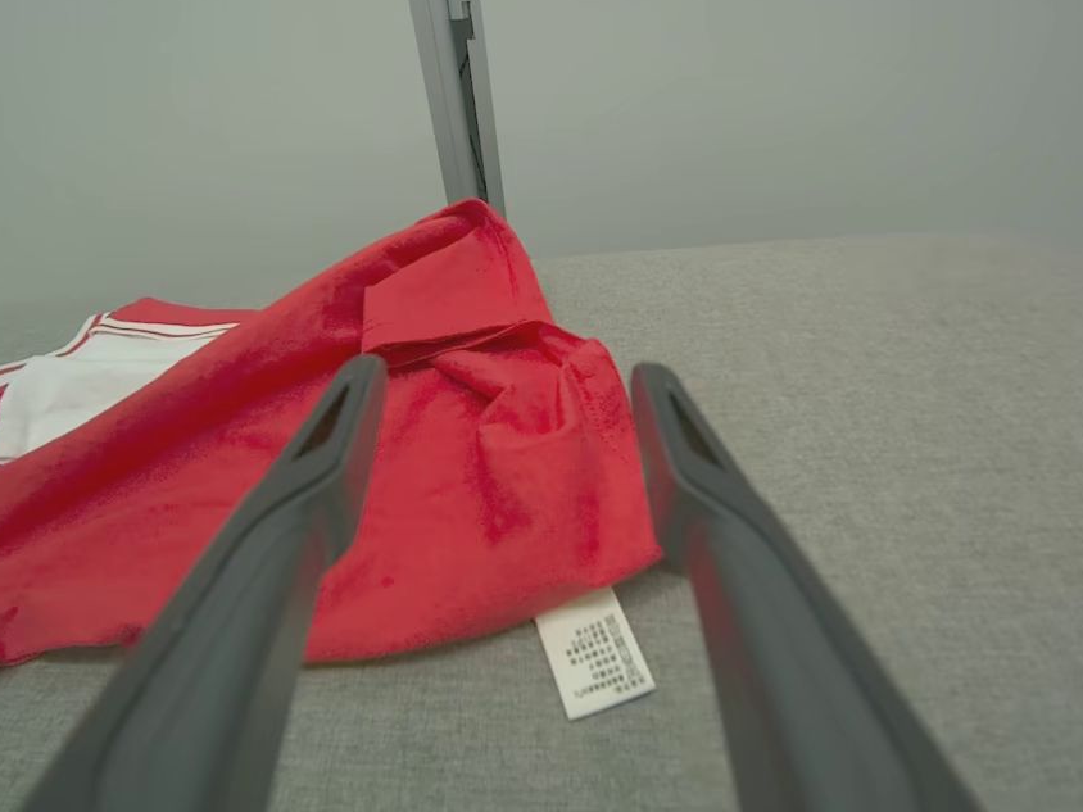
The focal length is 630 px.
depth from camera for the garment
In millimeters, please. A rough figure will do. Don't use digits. Two hundred fifty millimetres.
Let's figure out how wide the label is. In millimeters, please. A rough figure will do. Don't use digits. Twenty-five millimetres.
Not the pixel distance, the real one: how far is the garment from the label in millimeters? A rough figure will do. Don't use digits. One hundred sixty-seven millimetres.
